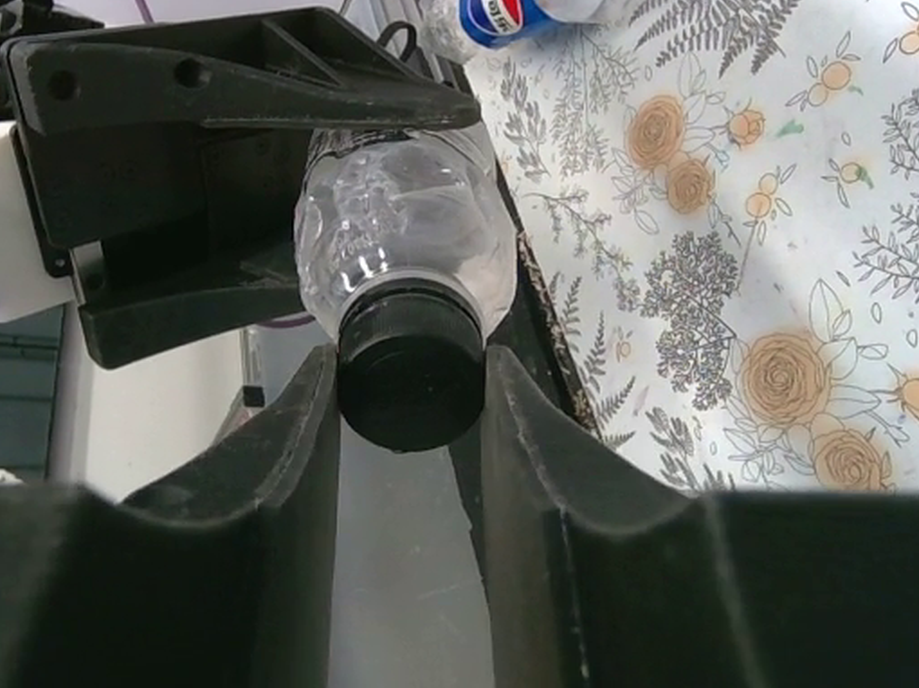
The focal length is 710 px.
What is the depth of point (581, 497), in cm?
7.0
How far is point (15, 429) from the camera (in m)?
2.211
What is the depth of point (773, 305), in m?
0.302
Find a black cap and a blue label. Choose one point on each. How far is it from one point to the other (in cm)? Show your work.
Black cap: pixel (409, 389), depth: about 13.3 cm
Blue label: pixel (501, 15), depth: about 42.8 cm
Gap in the image plane: about 18.3 cm
Depth gap = 42.8 - 13.3 = 29.5 cm
Distance = sqrt(gap in the image plane^2 + depth gap^2) = sqrt(18.3^2 + 29.5^2) = 34.7 cm
